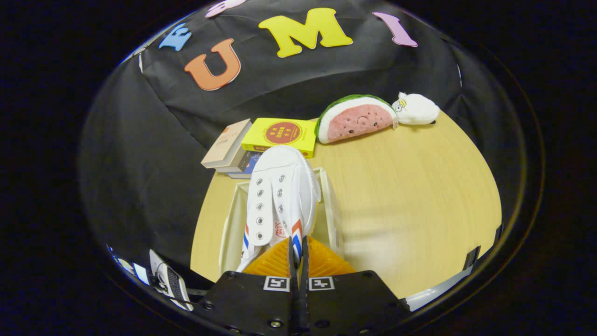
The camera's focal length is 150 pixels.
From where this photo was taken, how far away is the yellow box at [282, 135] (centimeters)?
51.3 centimeters

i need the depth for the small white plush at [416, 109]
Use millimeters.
365 millimeters

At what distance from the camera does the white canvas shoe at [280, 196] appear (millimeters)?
153 millimeters

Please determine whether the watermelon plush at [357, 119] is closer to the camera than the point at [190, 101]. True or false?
true

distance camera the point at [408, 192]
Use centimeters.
31.2 centimeters

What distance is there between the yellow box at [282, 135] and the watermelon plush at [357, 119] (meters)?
0.261 meters

